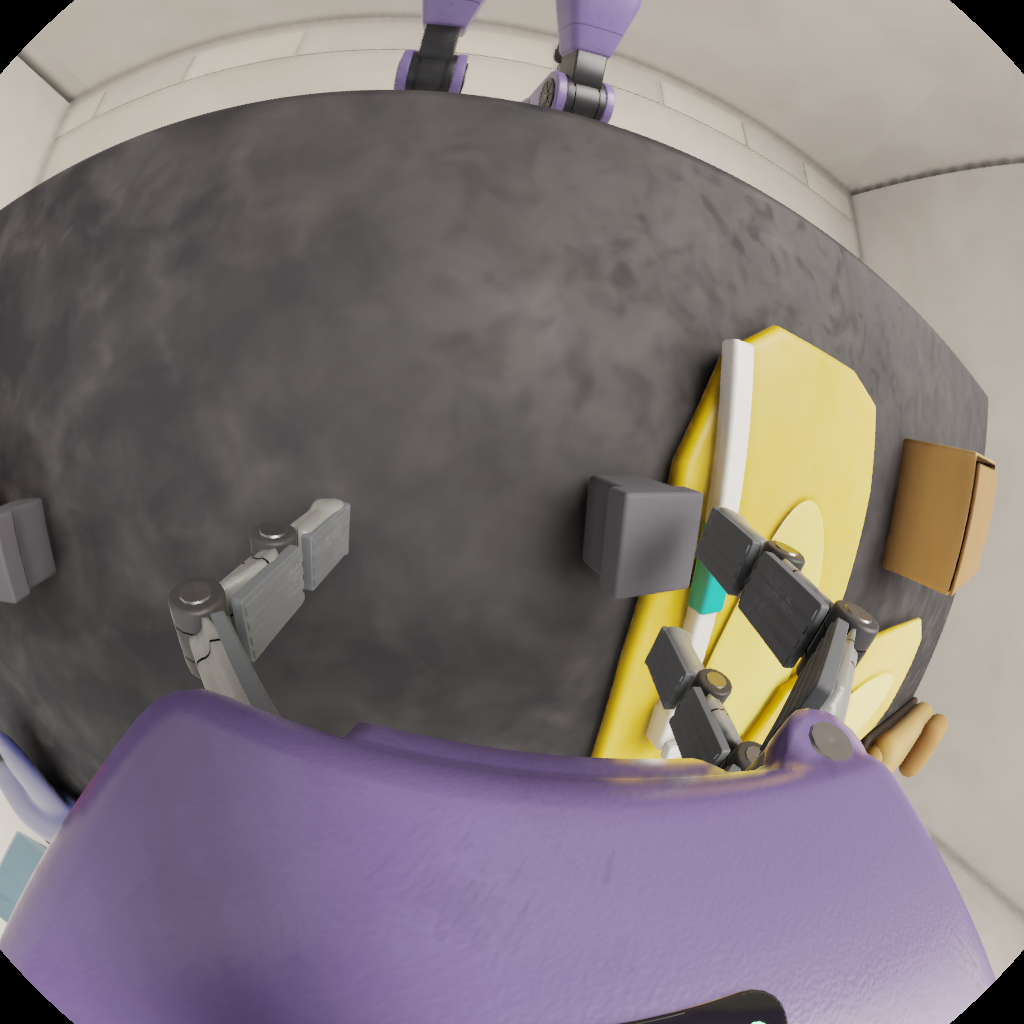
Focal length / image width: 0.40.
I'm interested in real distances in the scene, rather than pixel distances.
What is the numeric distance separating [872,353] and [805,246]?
122 mm

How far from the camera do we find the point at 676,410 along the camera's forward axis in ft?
0.64

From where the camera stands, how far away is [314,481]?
0.16 meters

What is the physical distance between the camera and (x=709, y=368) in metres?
0.19

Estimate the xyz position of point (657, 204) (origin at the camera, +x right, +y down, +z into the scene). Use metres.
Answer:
(0.077, -0.164, 0.163)

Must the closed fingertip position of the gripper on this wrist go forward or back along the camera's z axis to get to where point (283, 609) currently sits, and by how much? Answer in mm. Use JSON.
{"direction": "back", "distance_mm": 49}

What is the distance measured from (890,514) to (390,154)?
0.50m

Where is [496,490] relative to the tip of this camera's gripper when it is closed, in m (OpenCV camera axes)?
(-0.009, -0.028, 0.034)

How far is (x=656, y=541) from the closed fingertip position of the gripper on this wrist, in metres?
0.06

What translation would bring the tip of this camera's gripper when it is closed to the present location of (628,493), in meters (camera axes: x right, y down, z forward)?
(0.041, -0.025, 0.002)

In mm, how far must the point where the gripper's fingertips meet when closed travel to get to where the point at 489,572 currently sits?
46

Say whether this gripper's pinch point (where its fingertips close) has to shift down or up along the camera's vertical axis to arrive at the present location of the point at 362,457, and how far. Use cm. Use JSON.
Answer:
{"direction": "up", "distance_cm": 4.1}

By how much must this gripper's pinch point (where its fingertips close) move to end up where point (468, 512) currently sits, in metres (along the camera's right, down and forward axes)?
(-0.022, -0.018, 0.033)

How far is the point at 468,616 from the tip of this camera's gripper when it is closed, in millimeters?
61

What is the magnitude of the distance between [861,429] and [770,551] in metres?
0.24

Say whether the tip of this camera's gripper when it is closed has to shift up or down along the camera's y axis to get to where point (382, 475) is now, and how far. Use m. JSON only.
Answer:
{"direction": "up", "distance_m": 0.034}

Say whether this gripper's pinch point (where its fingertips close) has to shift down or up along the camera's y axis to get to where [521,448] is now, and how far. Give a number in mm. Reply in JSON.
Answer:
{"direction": "up", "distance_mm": 46}

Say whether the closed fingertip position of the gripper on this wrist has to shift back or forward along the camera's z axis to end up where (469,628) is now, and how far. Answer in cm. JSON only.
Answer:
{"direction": "forward", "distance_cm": 4.8}

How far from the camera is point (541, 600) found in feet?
0.66

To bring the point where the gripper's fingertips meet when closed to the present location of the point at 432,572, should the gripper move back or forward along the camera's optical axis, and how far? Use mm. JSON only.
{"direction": "forward", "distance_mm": 36}
